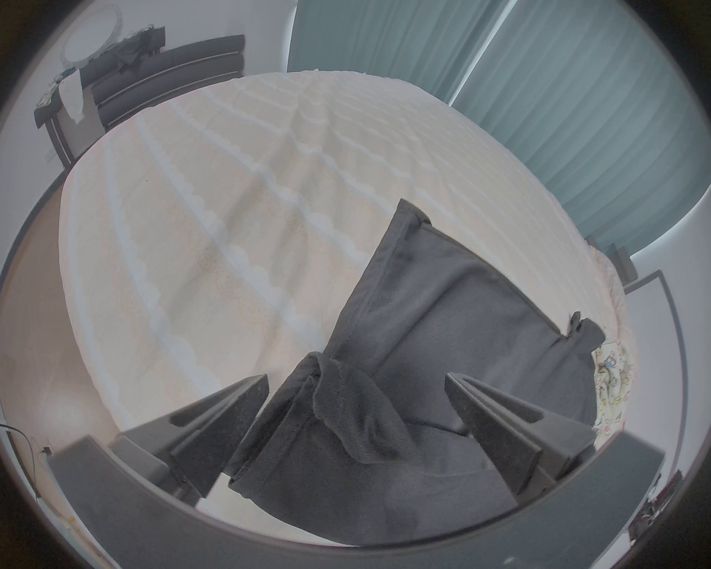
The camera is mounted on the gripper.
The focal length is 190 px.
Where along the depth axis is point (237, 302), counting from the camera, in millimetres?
about 126 mm
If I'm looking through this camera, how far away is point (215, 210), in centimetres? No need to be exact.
about 15 cm
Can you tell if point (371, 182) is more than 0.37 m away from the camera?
no
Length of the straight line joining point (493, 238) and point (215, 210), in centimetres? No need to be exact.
about 35 cm
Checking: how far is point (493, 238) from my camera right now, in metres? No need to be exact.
about 0.25 m
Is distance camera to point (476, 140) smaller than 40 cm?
no
